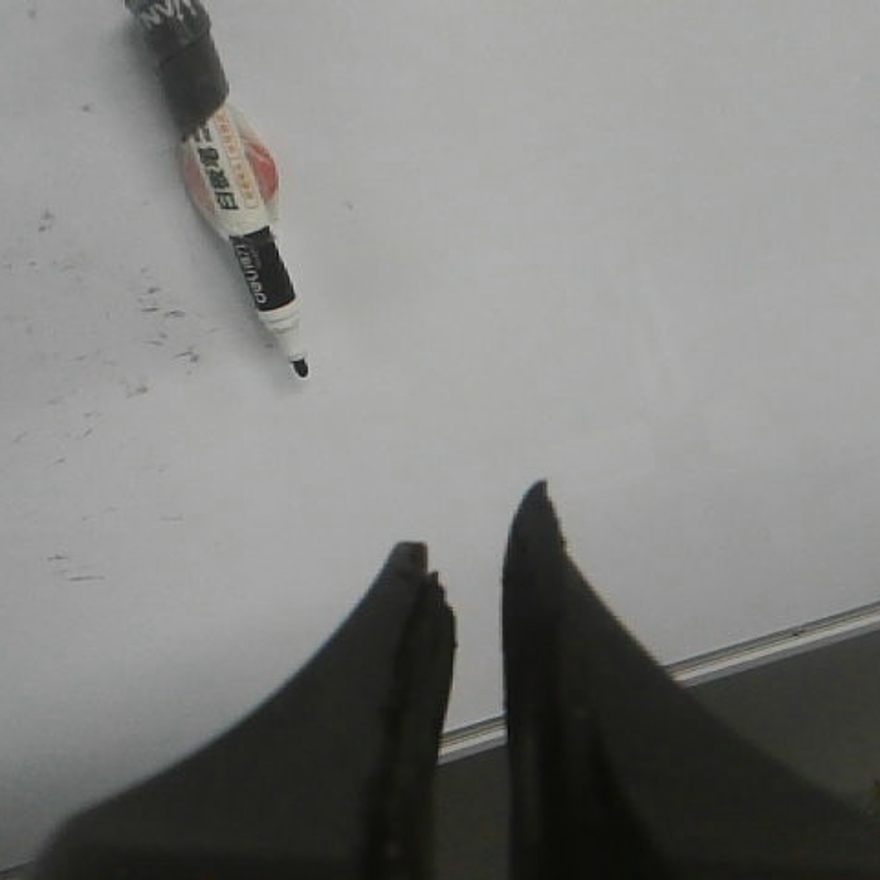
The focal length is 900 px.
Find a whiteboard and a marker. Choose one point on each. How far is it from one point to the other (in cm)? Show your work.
Whiteboard: pixel (704, 264), depth ≈ 35.9 cm
Marker: pixel (228, 165), depth ≈ 28.4 cm
Offset across the image ≈ 17.0 cm
Depth offset = 35.9 - 28.4 = 7.5 cm
Straight-line distance = √(offset across the image² + depth offset²) = √(17.0² + 7.5²) = 18.6 cm
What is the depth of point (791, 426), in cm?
40.0
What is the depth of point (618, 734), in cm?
7.4
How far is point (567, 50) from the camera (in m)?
0.315
